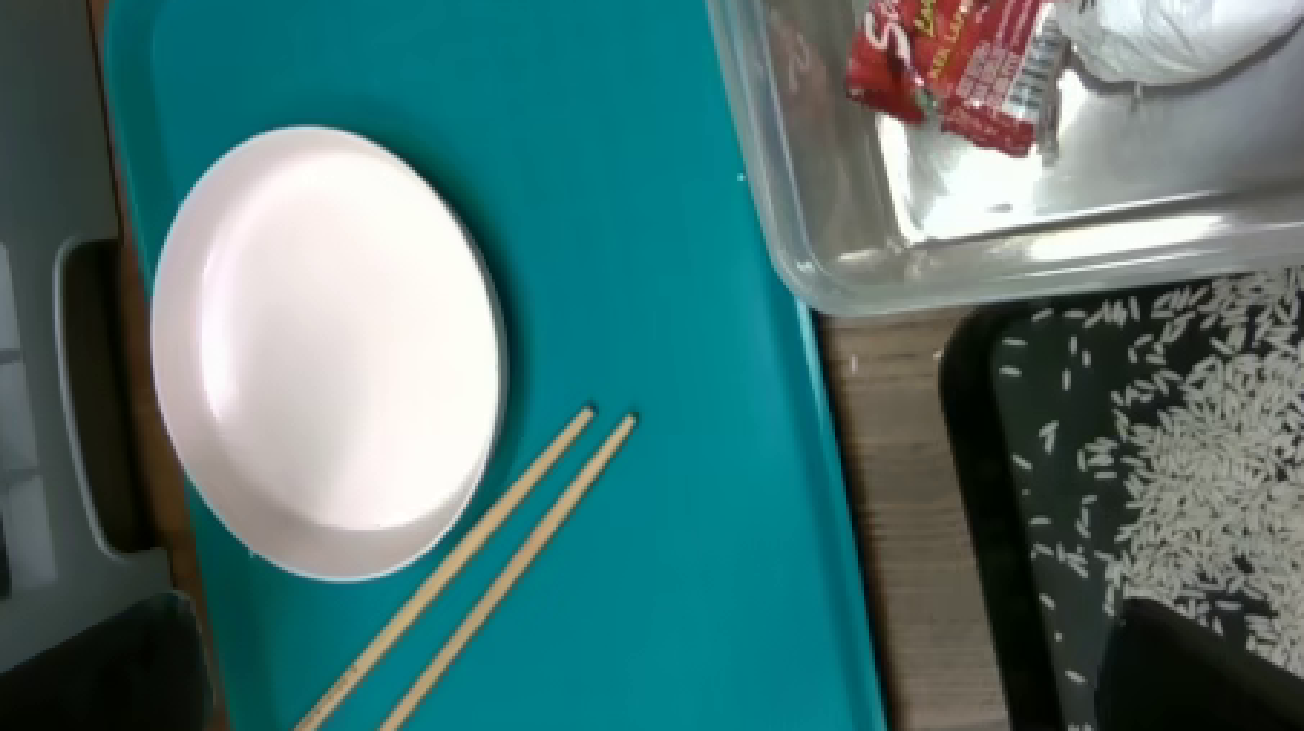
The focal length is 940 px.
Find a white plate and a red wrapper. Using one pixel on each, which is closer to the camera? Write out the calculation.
White plate: pixel (326, 332), depth ≈ 40.5 cm
Red wrapper: pixel (960, 44), depth ≈ 27.0 cm
Depths: 27.0 < 40.5
Closer: red wrapper
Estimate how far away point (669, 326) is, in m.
0.34
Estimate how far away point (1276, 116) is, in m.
0.26
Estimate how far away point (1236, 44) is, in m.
0.23
